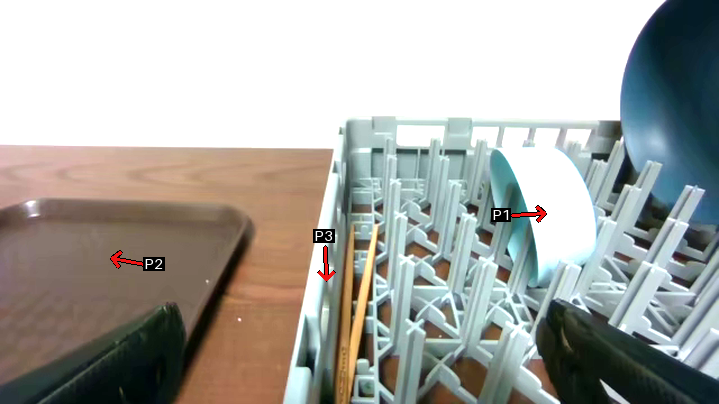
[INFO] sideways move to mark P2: 247 millimetres left
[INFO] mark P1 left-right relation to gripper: right
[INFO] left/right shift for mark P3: 18 millimetres left
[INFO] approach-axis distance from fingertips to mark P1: 157 millimetres
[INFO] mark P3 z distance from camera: 219 millimetres
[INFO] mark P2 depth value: 365 millimetres
